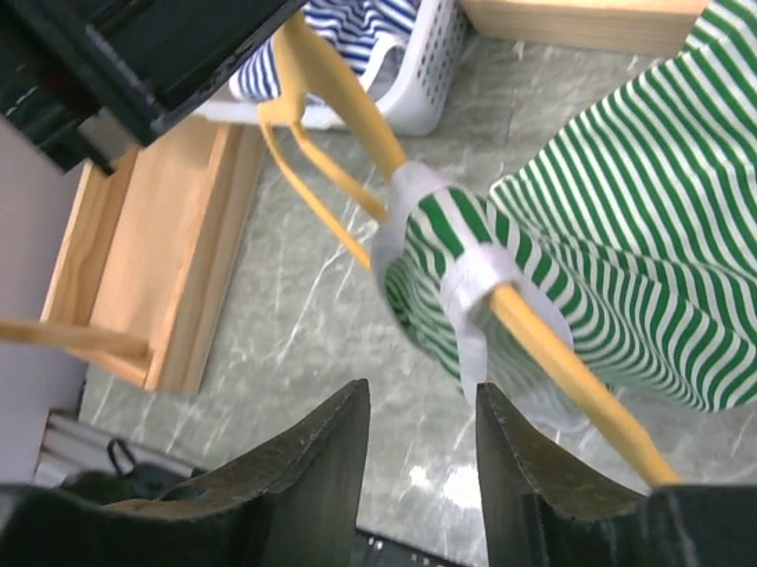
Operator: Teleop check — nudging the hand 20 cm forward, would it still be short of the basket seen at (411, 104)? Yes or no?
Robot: yes
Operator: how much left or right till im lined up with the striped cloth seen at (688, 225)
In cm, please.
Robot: right 15.3 cm
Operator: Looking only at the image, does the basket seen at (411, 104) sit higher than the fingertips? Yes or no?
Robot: yes
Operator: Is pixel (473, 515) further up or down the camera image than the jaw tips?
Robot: down
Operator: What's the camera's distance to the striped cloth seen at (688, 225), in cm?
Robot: 32.3 cm
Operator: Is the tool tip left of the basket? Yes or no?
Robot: no
